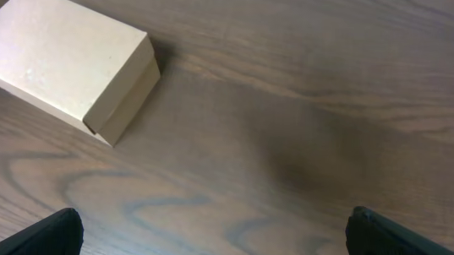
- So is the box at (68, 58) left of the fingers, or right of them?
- Left.
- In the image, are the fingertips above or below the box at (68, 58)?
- Below.
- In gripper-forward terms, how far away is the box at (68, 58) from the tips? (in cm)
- Approximately 25.0 cm.
